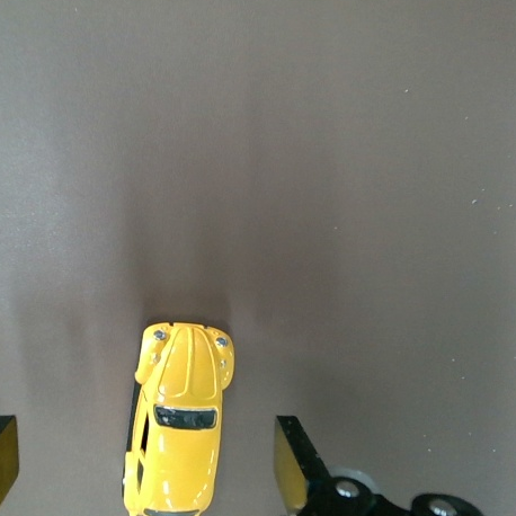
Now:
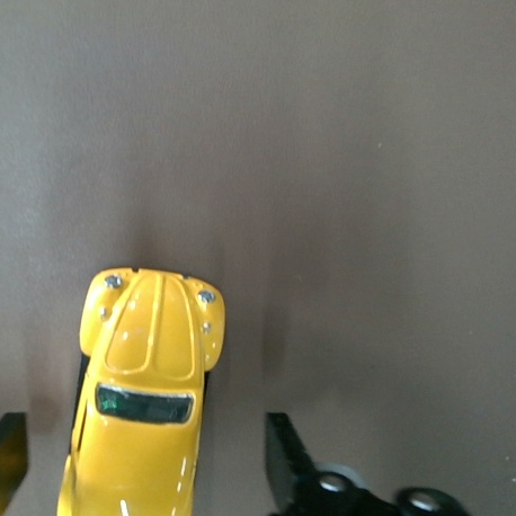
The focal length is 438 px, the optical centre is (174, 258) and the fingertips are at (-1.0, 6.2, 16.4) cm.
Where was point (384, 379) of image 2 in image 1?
[341, 386]
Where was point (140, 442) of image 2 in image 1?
[184, 442]
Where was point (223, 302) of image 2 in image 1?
[232, 344]
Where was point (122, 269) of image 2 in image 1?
[162, 324]
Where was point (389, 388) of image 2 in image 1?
[344, 392]
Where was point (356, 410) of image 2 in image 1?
[323, 409]
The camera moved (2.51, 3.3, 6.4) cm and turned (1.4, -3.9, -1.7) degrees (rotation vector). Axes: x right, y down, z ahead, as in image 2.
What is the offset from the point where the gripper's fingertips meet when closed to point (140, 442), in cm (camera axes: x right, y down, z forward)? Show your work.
In image 1: (184, 442)
Lens distortion: small
Without the rotation = (184, 442) rotated by (-1.4, 3.9, 1.7) degrees = (208, 456)
Shift in x = 208 − 140 = 68 px
Pixels from centre = 208 − 174 = 34 px
Depth = (focal length × move right − pixels from centre × move ahead) / shift = (438 × 2.51 − 34 × 6.4) / 68 = (1099.38 − 217.6) / 68 = 881.78 / 68 = 13.0 cm
Right of the camera = (x − centre x) × depth / focal length = (140 − 174) × 13.0 / 438 = -1.0 cm
Down from the camera = (y − centre y) × depth / focal length = (442 − 258) × 13.0 / 438 = 5.5 cm
Offset = (right, down, depth) − fingertips = (-1.0, 5.5, 13.0) − (-1.0, 6.2, 16.4) = (0.0, -0.7, -3.4) cm
Between the fingers? maybe
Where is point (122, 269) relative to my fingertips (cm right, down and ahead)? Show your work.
In image 1: (162, 324)
Lens distortion: small
Without the rotation = (162, 324) rotated by (-1.4, 3.9, 1.7) degrees = (190, 335)
Shift in x = 190 − 122 = 68 px
Pixels from centre = 190 − 174 = 16 px
Depth = (focal length × move right − pixels from centre × move ahead) / shift = (438 × 2.51 − 16 × 6.4) / 68 = (1099.38 − 102.4) / 68 = 996.98 / 68 = 14.7 cm
Right of the camera = (x − centre x) × depth / focal length = (122 − 174) × 14.7 / 438 = -1.7 cm
Down from the camera = (y − centre y) × depth / focal length = (269 − 258) × 14.7 / 438 = 0.4 cm
Offset = (right, down, depth) − fingertips = (-1.7, 0.4, 14.7) − (-1.0, 6.2, 16.4) = (-0.7, -5.8, -1.7) cm
Between the fingers? no
